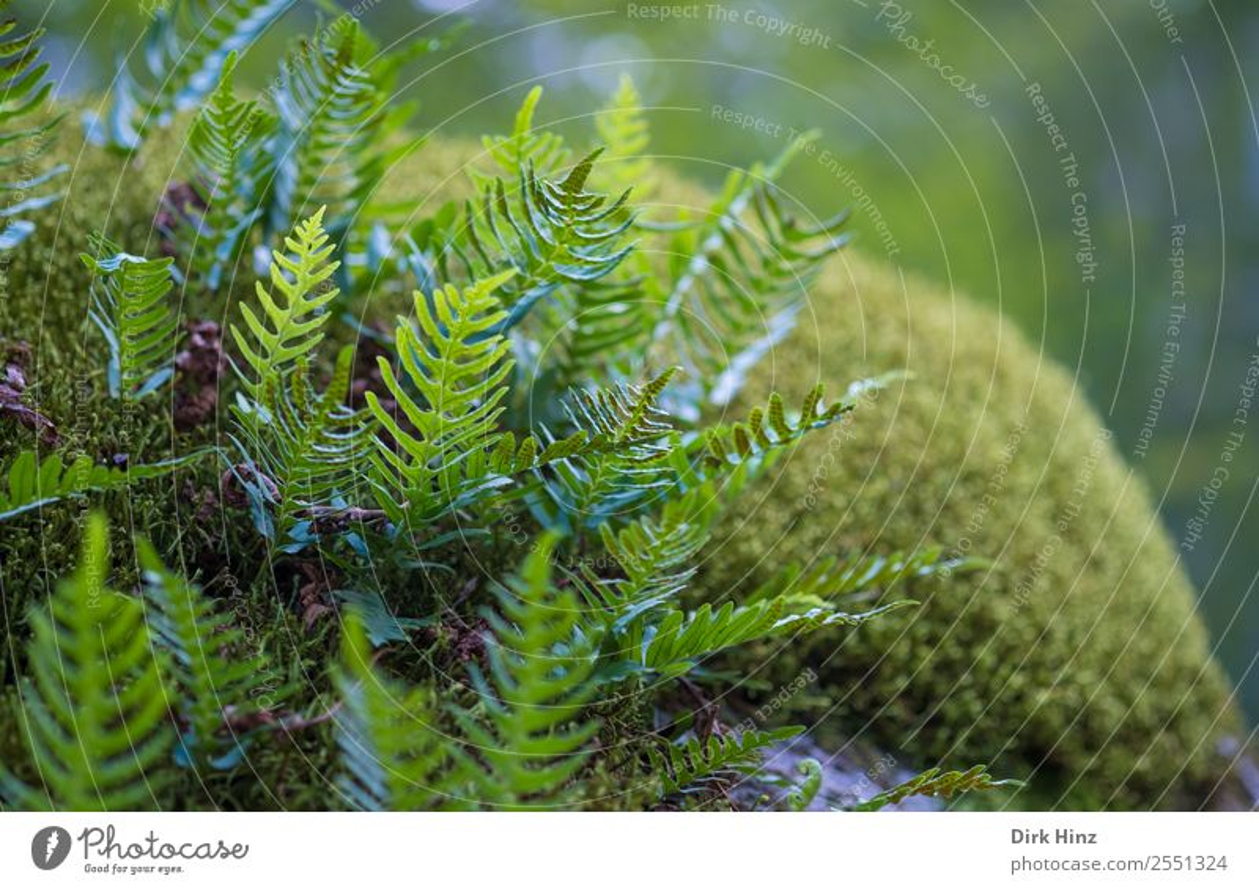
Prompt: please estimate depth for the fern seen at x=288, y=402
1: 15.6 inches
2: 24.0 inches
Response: 2: 24.0 inches

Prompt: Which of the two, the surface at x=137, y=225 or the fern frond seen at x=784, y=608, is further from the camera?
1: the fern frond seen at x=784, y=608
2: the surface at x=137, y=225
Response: 2: the surface at x=137, y=225

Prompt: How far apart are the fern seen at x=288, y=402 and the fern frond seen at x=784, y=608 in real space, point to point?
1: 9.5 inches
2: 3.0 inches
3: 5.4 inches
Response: 1: 9.5 inches

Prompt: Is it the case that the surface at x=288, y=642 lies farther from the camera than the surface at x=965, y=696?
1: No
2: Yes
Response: 1: No

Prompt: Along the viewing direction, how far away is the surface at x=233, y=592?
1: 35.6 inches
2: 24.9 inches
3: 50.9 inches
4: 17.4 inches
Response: 2: 24.9 inches

